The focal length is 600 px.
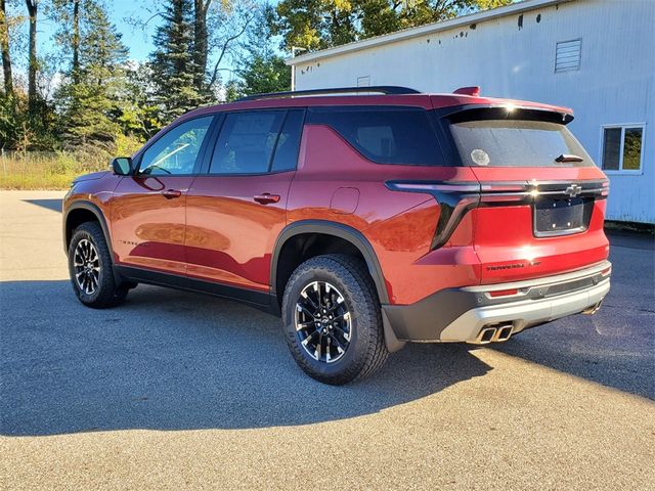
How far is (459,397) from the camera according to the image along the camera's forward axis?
3.73 meters

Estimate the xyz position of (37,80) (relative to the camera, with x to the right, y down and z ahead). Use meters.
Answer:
(-19.28, -10.98, 39.75)

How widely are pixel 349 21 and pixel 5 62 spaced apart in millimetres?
22728

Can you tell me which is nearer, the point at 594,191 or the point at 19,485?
the point at 19,485

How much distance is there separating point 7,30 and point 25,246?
33499 mm

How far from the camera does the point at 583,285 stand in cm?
379

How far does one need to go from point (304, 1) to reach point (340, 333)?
98.6ft

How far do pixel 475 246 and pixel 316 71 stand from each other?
63.6 feet

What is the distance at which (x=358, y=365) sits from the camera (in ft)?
12.1

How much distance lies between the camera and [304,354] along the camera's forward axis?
3.99 m

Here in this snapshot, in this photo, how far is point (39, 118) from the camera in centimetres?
3766

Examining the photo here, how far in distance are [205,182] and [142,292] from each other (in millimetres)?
2499

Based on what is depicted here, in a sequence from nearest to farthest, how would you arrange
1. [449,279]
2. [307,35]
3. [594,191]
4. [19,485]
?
1. [19,485]
2. [449,279]
3. [594,191]
4. [307,35]

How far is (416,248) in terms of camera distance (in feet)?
11.1

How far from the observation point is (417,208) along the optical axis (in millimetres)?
3354

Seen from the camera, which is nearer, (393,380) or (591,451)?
(591,451)

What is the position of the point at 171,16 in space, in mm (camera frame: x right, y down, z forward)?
(-9254, -13562, 35469)

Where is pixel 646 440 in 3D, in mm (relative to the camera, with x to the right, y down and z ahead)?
(1688, 1032, 3168)

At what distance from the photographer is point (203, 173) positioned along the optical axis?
4820mm

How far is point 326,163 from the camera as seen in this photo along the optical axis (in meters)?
3.94

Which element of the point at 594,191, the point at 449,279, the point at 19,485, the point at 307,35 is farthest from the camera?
the point at 307,35

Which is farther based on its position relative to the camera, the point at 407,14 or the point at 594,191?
the point at 407,14

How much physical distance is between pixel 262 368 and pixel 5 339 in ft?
7.22
